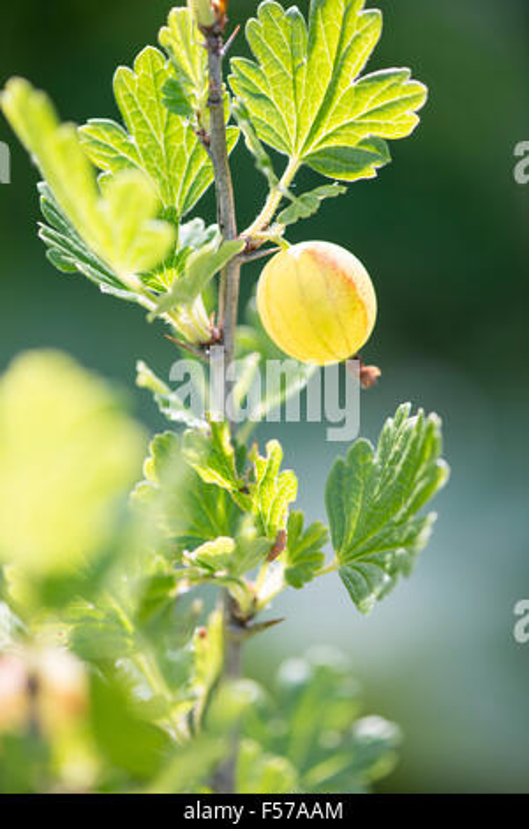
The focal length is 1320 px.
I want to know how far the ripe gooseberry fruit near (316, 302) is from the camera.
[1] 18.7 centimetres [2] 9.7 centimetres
1

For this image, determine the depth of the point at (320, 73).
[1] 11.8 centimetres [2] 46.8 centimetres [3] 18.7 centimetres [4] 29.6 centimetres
3

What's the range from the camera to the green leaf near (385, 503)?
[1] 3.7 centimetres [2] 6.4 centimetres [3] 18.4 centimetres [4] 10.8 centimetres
3

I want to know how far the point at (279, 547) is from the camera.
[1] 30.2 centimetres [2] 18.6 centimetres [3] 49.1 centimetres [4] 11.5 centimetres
2

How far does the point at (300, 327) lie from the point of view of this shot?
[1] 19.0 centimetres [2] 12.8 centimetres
1

